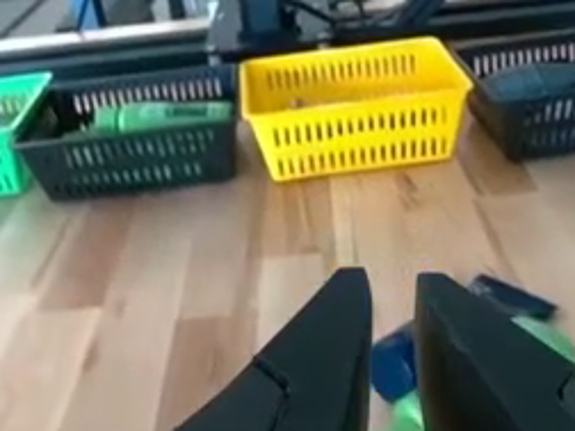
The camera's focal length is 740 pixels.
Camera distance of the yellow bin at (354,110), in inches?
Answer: 19.1 in
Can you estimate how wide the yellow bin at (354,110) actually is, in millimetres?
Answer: 142 mm
